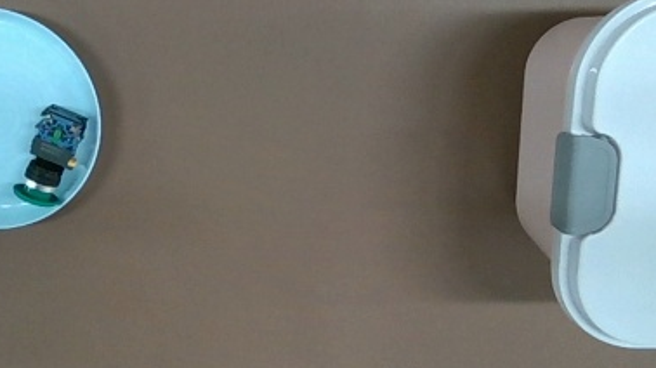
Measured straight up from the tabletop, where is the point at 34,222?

2.0 centimeters

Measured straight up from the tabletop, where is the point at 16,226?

1.9 centimeters

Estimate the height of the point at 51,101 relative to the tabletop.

0.0 centimeters

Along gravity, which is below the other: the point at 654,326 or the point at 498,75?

the point at 498,75

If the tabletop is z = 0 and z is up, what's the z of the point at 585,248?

15.6 centimeters

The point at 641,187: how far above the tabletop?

15.6 centimeters

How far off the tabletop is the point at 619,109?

15.5 centimeters

